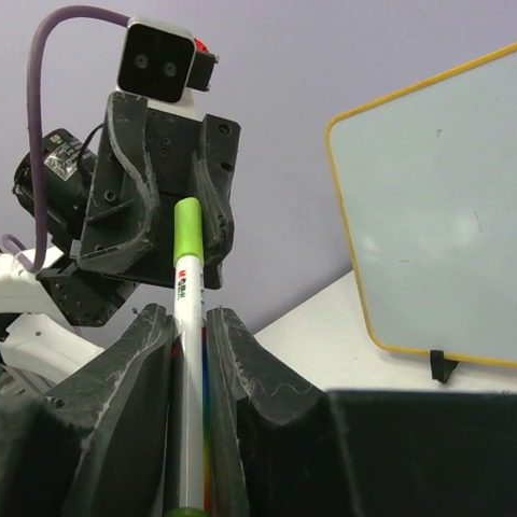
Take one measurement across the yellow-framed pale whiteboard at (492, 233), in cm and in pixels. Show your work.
Actual size: about 28.1 cm
Edge pixels: (492, 54), (492, 364)
Size in the image = 364 - 54 = 310 px
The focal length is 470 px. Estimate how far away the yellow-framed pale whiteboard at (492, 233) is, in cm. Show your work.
Depth = focal length * actual size / size in the image = 470 * 28.1 / 310 = 42.6 cm
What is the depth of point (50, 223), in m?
0.345
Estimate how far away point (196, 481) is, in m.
0.091
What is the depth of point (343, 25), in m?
0.682
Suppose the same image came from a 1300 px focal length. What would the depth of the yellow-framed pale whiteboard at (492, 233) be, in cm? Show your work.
Depth = focal length * actual size / size in the image = 1300 * 28.1 / 310 = 117.8 cm
